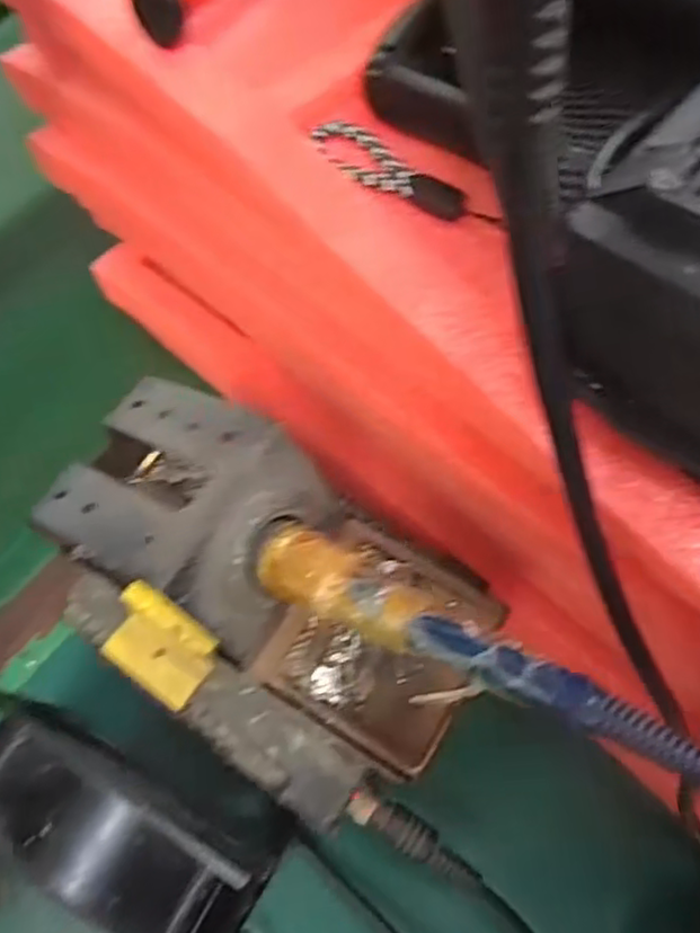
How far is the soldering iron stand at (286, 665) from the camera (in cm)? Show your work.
Endpoints: (71, 465), (436, 752)
Real size ≈ 16.3 cm
Size in the image = √((436 - 71)² + (752 - 465)²) = 464 px
Focal length ≈ 750 px
Distance from the camera = focal length × real size / size in the image = 750 × 16.3 / 464 = 26.3 cm
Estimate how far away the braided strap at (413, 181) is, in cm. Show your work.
Endpoints: (334, 121), (502, 229)
Real size ≈ 6.3 cm
Size in the image = √((502 - 334)² + (229 - 121)²) = 200 px
Distance from the camera = focal length × real size / size in the image = 750 × 6.3 / 200 = 23.6 cm
